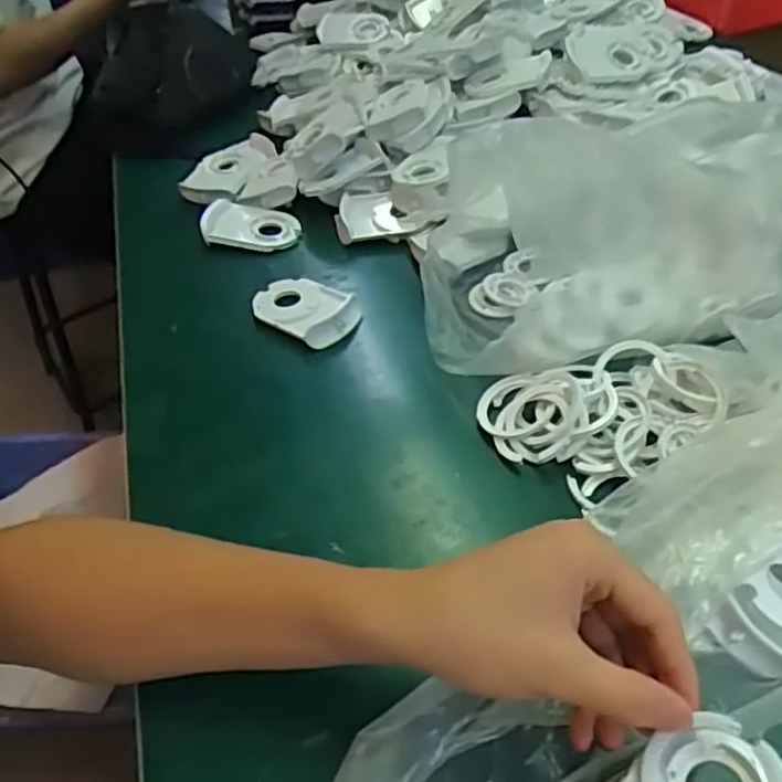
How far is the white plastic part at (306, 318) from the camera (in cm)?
56.4
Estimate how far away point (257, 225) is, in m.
0.637
